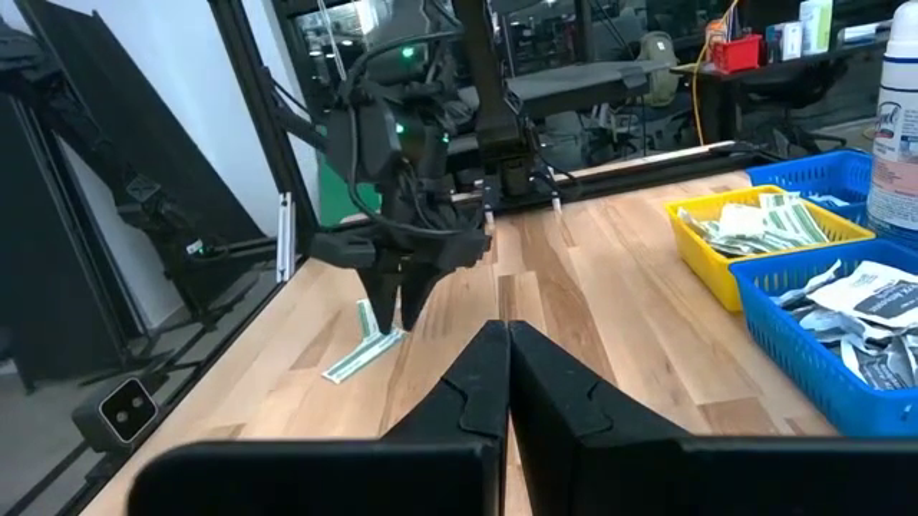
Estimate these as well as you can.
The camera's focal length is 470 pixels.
Does the TCP fall short of the yellow bin near [706, 260] after 7 in along its heading? yes
Does the TCP fall short of the blue bin near [868, 413] after 6 in along its heading? no
To aim the TCP right at the blue bin near [868, 413], is that up or down in the image? down
Should you shift left or right to be lined up with the blue bin near [868, 413]? right
In image terms, is the yellow bin near [706, 260] left of the end effector? no
